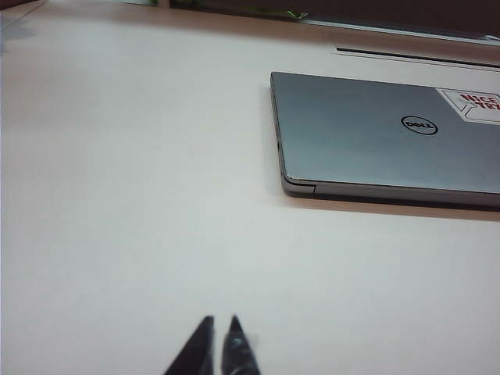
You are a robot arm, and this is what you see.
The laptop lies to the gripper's right.
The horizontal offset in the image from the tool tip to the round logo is 188 mm right.
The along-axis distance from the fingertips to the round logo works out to 321 mm.
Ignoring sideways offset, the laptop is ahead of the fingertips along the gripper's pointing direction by 277 mm.
